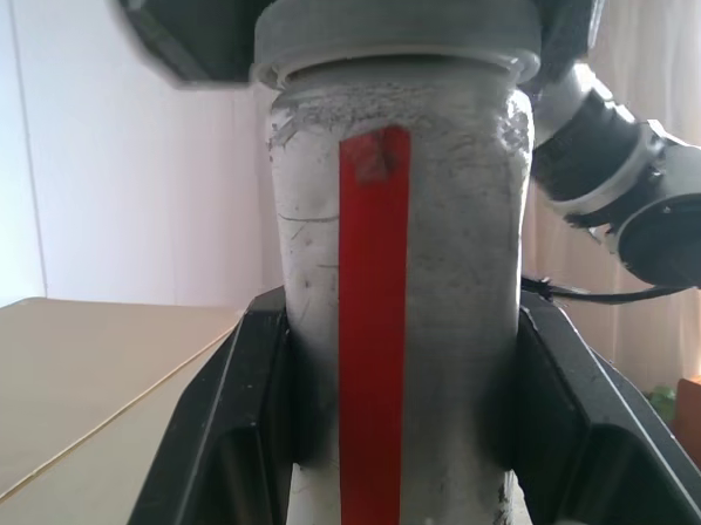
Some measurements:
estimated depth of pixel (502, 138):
6 centimetres
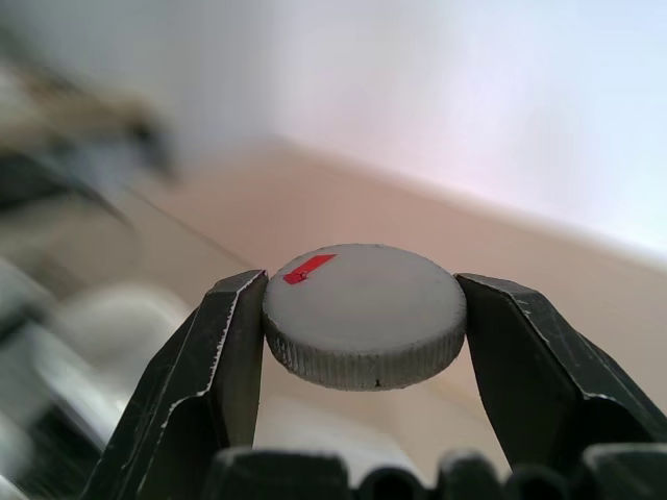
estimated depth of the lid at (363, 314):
9 centimetres
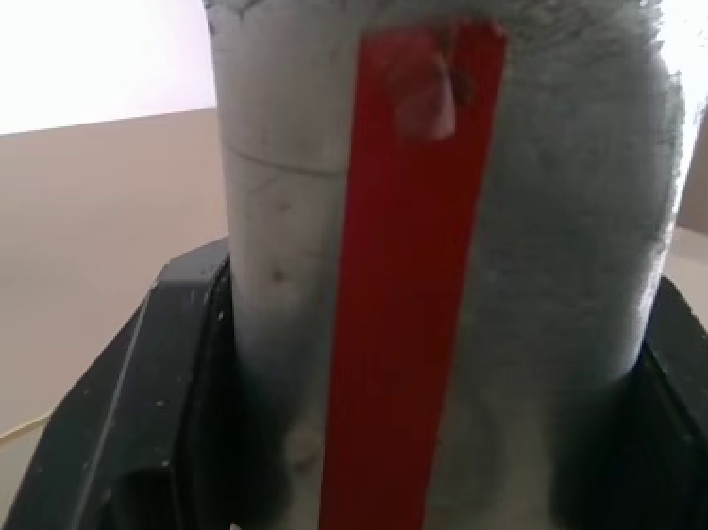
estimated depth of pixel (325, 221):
6 centimetres
